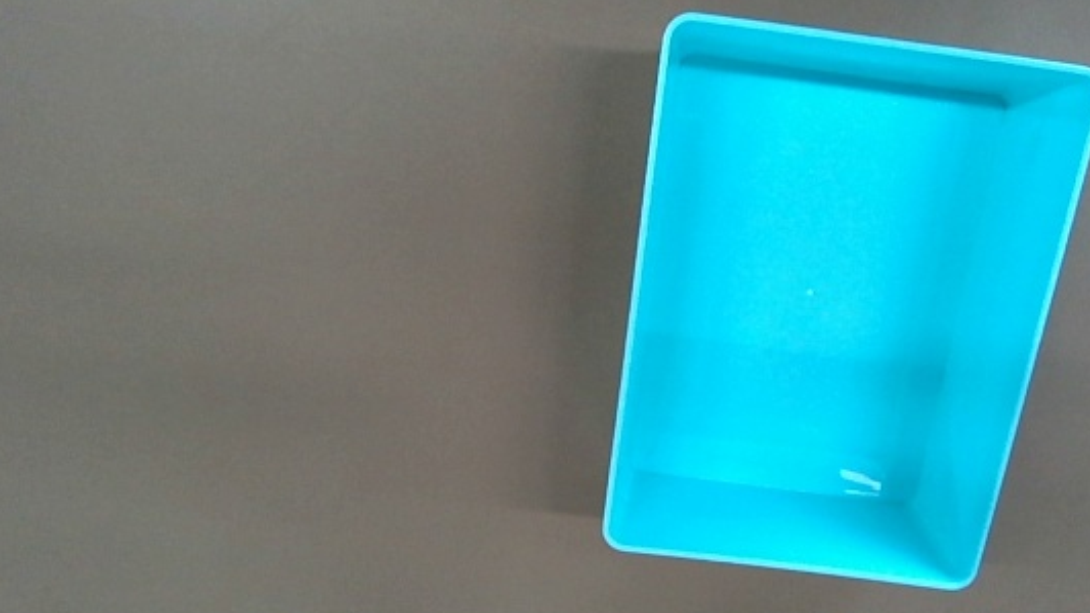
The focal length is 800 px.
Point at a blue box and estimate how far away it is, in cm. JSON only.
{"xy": [849, 298], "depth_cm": 56.1}
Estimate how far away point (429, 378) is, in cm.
58.4
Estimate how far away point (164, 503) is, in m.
0.617
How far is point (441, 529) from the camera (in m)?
0.617
